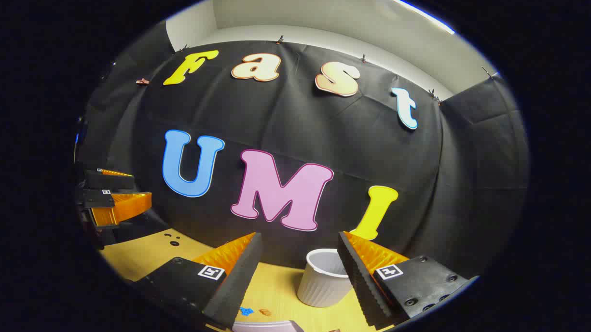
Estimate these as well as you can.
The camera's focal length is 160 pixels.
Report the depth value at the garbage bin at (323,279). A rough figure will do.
0.31m
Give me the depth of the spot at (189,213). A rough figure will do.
0.53m
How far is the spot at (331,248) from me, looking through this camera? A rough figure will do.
0.55m
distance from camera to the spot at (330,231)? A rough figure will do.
0.54m
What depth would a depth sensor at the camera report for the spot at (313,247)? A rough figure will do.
0.55m
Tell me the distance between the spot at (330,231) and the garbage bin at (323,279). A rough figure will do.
0.25m
